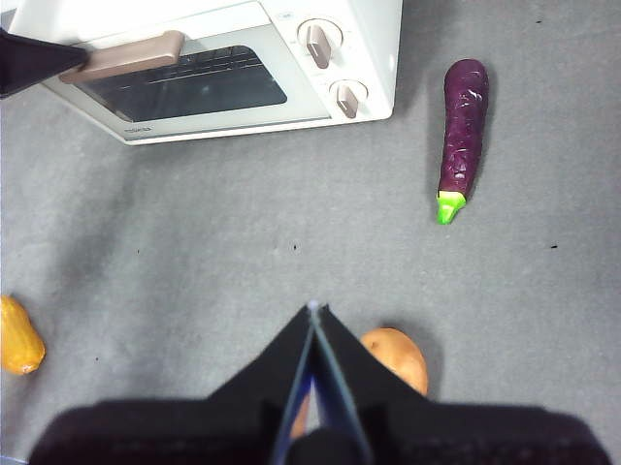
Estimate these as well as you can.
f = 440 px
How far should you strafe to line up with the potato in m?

Should be 0.065 m right.

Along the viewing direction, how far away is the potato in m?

Close to 0.353 m.

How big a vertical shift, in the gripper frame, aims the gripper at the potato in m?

Target offset 0.151 m down.

